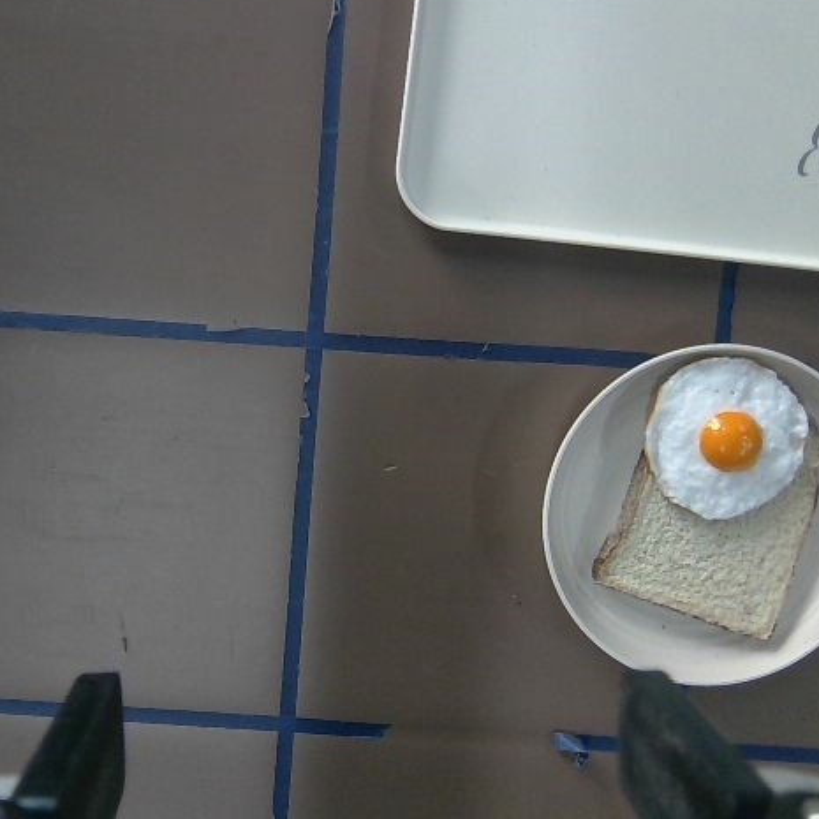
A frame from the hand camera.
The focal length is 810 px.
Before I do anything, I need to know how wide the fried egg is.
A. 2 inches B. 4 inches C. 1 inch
B
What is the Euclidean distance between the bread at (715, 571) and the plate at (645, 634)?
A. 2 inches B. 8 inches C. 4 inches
A
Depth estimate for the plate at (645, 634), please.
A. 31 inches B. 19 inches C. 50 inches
B
